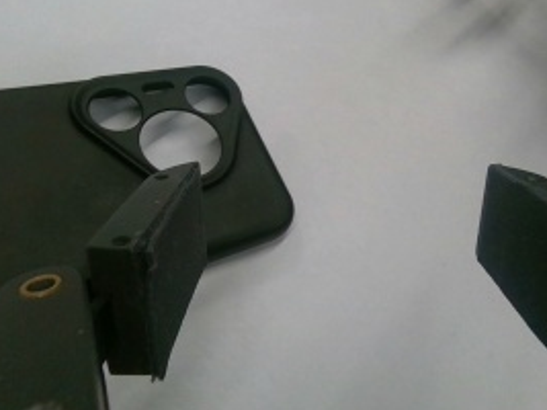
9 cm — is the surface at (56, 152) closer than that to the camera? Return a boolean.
false
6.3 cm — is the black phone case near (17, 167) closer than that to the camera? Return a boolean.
false
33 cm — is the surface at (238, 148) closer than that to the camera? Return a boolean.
true
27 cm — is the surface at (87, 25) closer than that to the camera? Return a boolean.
true
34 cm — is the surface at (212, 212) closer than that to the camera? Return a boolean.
true
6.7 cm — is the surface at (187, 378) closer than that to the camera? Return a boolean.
false
